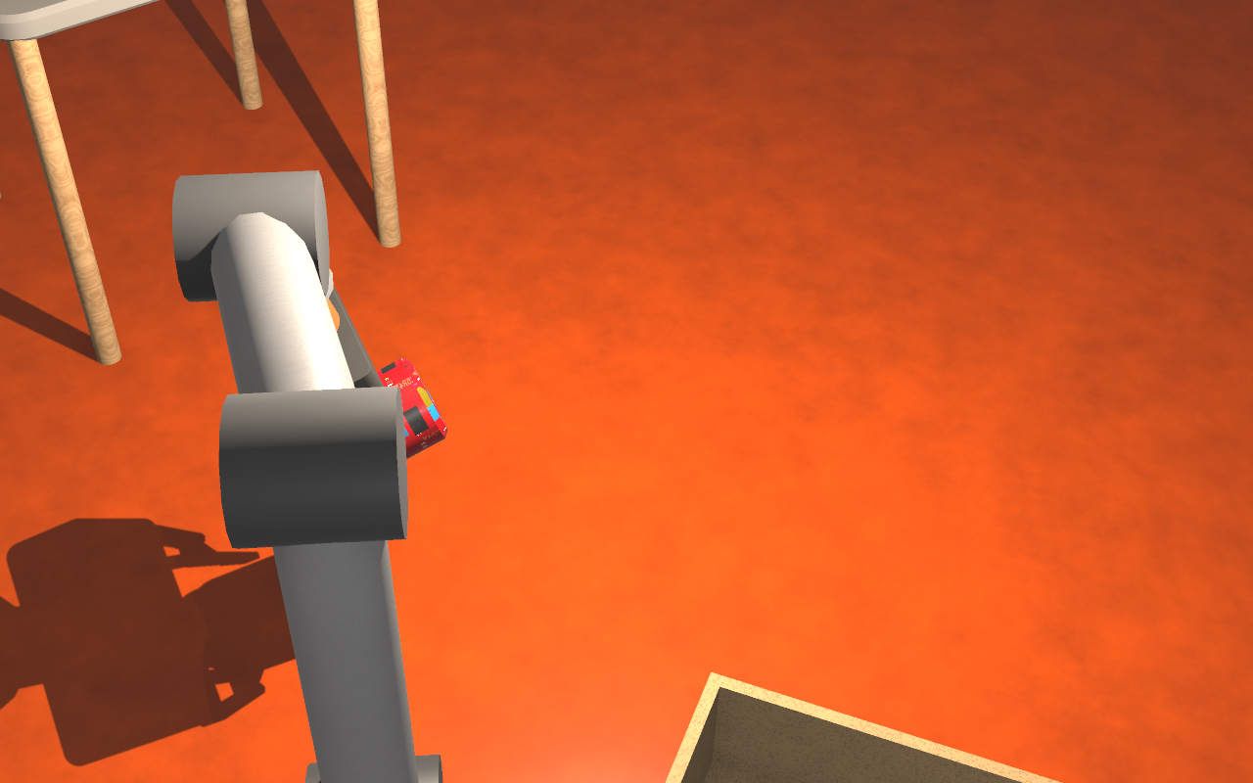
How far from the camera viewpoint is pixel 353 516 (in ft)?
3.122

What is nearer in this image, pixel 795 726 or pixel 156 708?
pixel 795 726

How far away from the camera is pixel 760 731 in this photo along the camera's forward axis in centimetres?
142.5

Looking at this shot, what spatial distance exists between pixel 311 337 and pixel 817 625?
29.00 inches

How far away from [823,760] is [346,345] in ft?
1.834

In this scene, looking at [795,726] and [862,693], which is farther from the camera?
[862,693]

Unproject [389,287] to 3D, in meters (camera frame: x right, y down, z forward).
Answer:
(-0.294, -0.129, 1.971)

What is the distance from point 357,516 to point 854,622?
2.556 feet

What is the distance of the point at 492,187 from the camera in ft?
6.969

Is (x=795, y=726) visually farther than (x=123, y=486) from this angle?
No

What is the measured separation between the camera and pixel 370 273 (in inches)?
78.33

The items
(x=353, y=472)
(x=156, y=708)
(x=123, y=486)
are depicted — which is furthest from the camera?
(x=123, y=486)

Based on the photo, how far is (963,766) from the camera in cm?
135.2

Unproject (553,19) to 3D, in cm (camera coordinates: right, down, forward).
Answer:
(-11.2, -57.0, 243.7)

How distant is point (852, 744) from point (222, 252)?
2.227 ft

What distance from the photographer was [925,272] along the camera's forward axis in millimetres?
2012

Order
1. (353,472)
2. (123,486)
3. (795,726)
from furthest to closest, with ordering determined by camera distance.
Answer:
(123,486), (795,726), (353,472)

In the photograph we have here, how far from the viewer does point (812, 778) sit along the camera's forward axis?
1.443 metres

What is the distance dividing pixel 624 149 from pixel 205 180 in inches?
41.73

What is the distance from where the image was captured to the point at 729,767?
1478 mm

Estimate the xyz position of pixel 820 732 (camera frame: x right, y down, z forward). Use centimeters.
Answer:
(17.0, 29.8, 139.3)

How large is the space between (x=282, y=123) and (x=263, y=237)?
44.29 inches

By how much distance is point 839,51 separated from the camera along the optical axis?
7.830 ft
